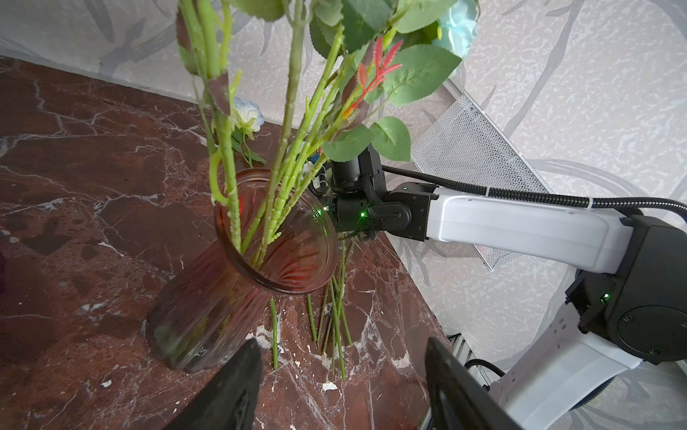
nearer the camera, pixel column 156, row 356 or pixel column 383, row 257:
pixel column 156, row 356
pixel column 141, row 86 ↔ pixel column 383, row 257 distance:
627 millimetres
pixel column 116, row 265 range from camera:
276 millimetres
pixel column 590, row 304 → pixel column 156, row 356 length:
472 millimetres
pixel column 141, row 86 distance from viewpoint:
451 millimetres
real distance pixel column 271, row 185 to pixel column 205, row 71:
86 millimetres
